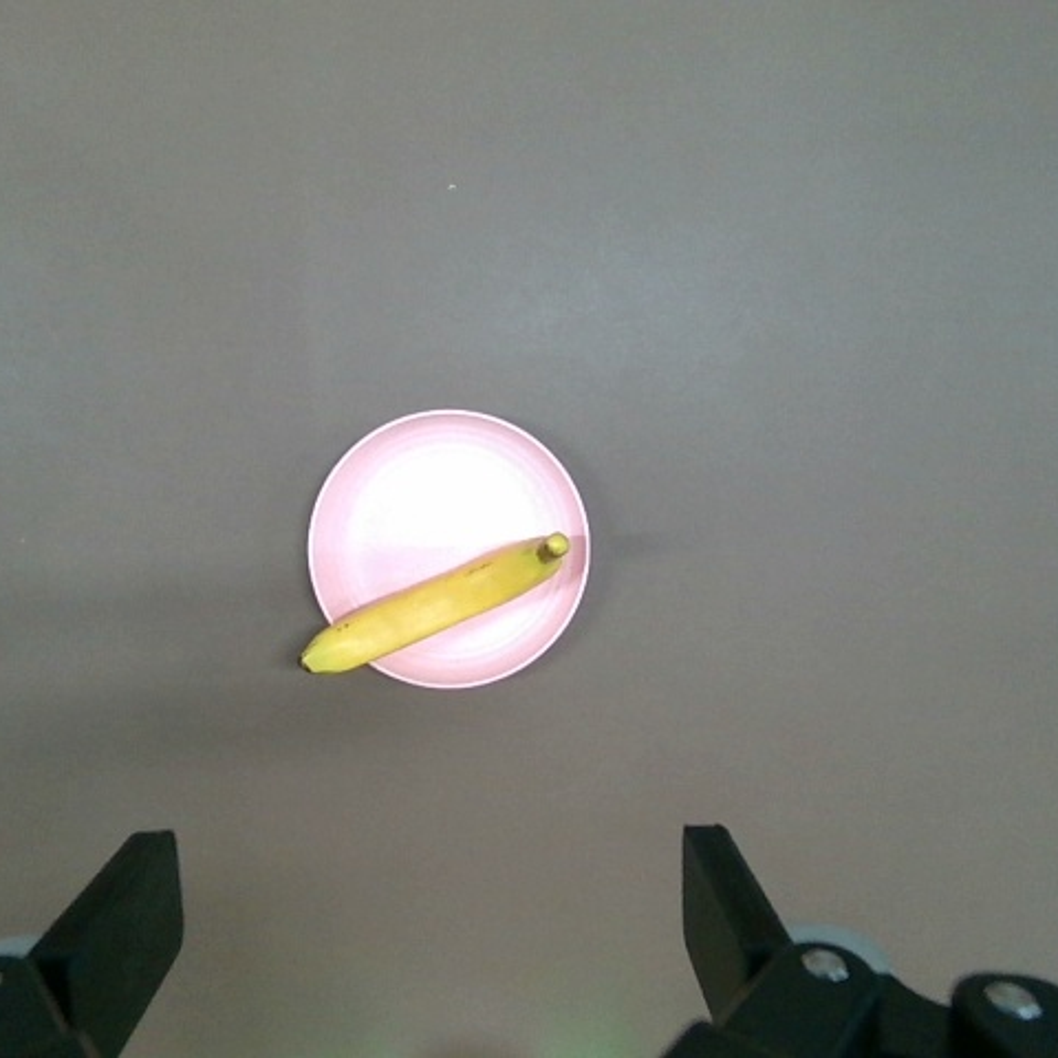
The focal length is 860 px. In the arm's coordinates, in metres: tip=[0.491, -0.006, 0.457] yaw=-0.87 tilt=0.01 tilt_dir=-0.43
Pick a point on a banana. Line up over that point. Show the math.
Banana: at (470, 589)
Spot straight below the gripper: (460, 546)
Error right in the image: about 0.007 m
Error up in the image: about -0.024 m
Image right, in the arm's axes = (cos(yaw), sin(yaw)) = (cos(-0.87), sin(-0.87)) = (0.645, -0.764)
Image up, in the arm's axes = (-sin(yaw), cos(yaw)) = (0.764, 0.645)
Move = error right * image right + error up * image up = 0.007 * (0.645, -0.764) + (-0.024) * (0.764, 0.645) = (-0.014, -0.021) m
Goal = tip + move = (0.491, -0.006) + (-0.014, -0.021) = (0.477, -0.027) m
Distance to move = sqrt((-0.014)^2 + (-0.021)^2) = 0.025 m
Lined up already (within 0.02 m)? 0.025 >= 0.02, so no
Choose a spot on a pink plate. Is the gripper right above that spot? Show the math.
Pink plate: at (430, 490)
Spot straight below the gripper: (460, 546)
Error right in the image: about -0.020 m
Error up in the image: about 0.040 m
Image right, in the arm's axes = (cos(yaw), sin(yaw)) = (cos(-0.87), sin(-0.87)) = (0.645, -0.764)
Image up, in the arm's axes = (-sin(yaw), cos(yaw)) = (0.764, 0.645)
Move = error right * image right + error up * image up = -0.020 * (0.645, -0.764) + 0.040 * (0.764, 0.645) = (0.018, 0.041) m
Goal = tip + move = (0.491, -0.006) + (0.018, 0.041) = (0.509, 0.035) m
Distance to move = sqrt(0.018^2 + 0.041^2) = 0.045 m
Lined up (within 0.02 m)? 0.045 >= 0.02, so no
